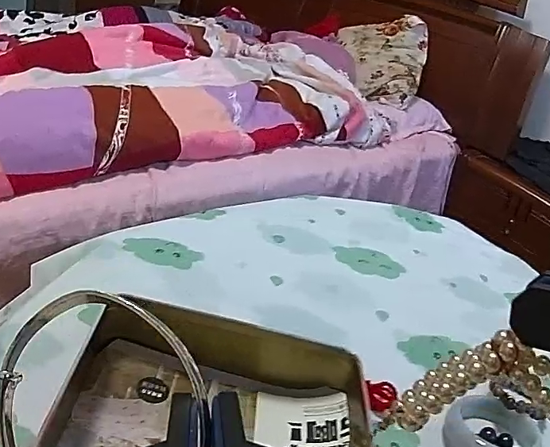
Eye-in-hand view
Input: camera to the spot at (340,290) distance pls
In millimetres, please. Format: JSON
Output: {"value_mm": 402}
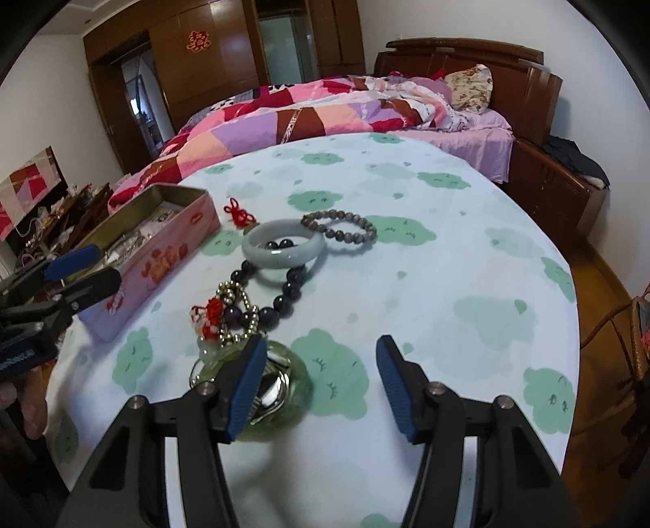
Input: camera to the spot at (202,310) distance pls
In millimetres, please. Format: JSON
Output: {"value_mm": 188}
